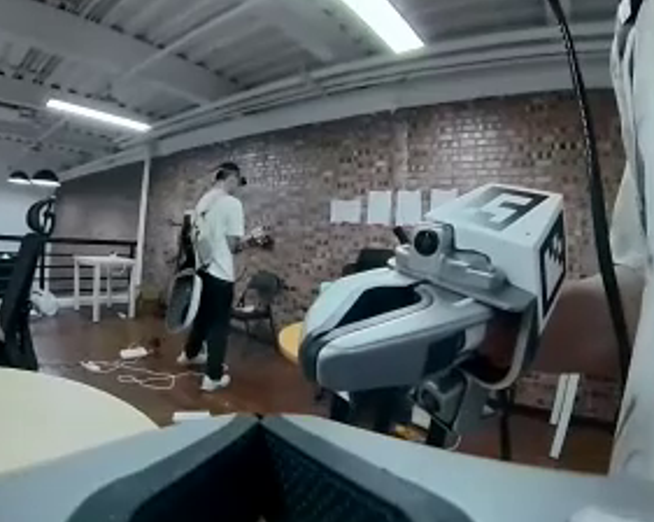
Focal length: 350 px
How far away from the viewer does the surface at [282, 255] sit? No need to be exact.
3.7m
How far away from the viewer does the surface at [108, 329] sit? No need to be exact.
3.5m
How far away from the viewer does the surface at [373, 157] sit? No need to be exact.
3.2m
